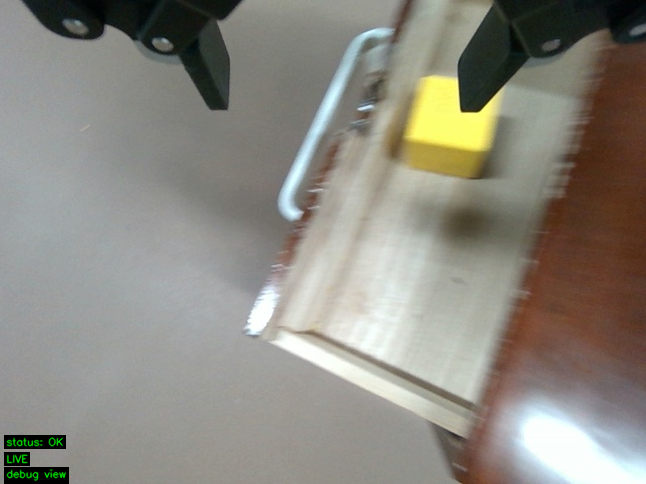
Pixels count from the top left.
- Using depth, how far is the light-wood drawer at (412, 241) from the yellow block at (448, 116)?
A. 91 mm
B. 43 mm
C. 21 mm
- A
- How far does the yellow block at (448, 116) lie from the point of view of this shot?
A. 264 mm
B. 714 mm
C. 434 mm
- A
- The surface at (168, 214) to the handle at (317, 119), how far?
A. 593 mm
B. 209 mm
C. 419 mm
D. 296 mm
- B
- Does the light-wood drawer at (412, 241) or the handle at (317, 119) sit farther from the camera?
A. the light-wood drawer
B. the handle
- B
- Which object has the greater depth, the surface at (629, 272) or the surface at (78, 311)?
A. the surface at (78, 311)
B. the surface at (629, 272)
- A
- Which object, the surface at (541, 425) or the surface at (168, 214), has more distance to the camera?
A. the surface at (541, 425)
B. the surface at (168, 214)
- B
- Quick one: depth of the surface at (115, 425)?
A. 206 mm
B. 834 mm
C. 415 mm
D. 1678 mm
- C
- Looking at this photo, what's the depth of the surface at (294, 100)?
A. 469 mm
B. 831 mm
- A
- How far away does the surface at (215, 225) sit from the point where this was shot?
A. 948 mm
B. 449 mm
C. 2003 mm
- B
